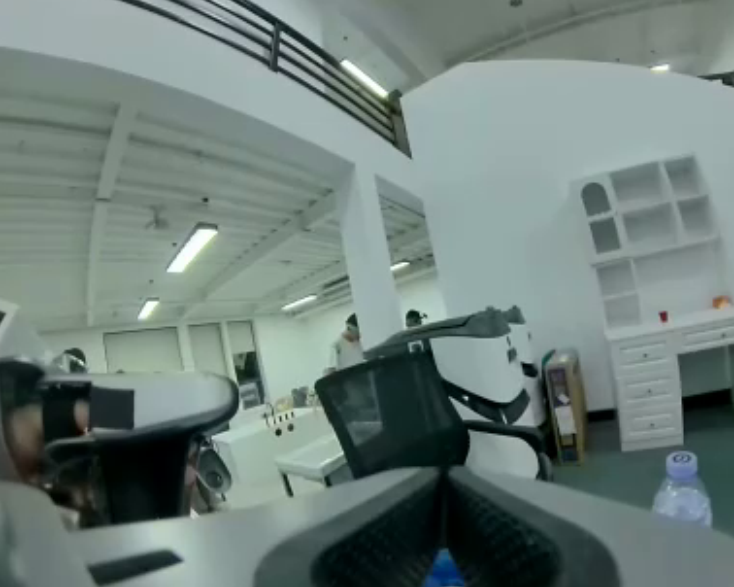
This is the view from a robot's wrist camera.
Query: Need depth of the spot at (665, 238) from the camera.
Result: It's roughly 1.32 m from the lens.
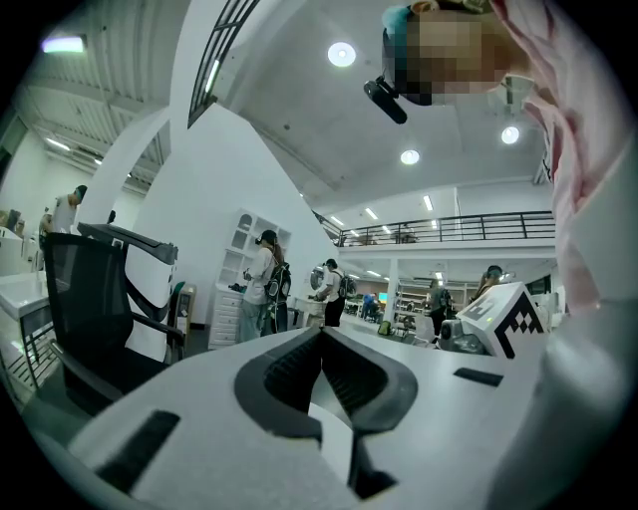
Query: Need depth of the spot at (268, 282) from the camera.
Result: It's roughly 1.61 m from the lens.
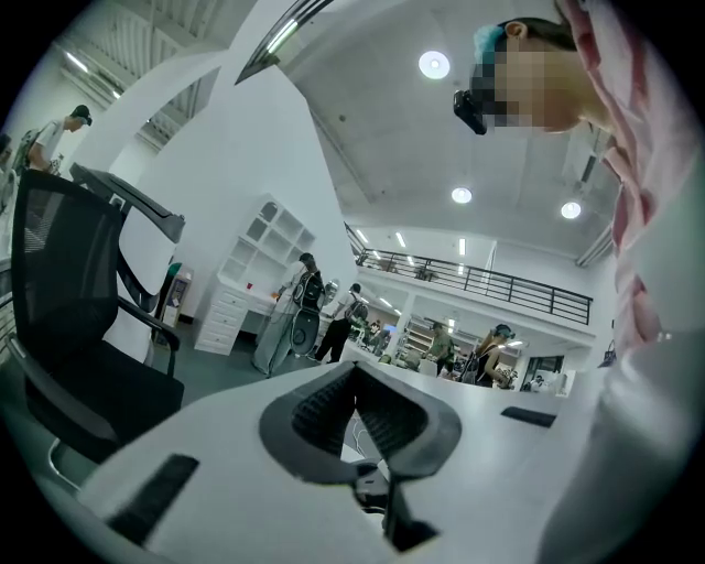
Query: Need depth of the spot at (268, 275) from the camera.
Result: It's roughly 2.15 m from the lens.
